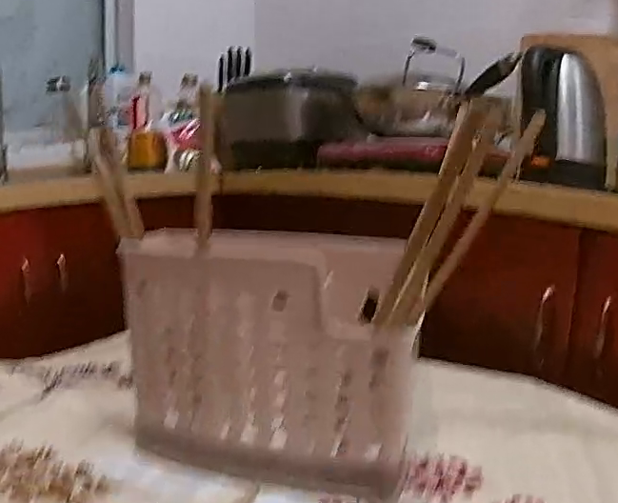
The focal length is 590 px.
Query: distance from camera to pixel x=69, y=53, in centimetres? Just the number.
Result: 166
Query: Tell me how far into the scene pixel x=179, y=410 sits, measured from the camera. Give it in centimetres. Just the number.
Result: 36
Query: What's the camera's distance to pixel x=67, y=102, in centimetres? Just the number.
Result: 154
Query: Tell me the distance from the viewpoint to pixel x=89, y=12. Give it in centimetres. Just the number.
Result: 169
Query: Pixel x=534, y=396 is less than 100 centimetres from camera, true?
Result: Yes.
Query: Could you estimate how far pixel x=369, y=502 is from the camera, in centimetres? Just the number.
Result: 33
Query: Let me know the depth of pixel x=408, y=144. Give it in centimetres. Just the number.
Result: 105
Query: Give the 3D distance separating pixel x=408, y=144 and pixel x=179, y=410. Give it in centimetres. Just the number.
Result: 79
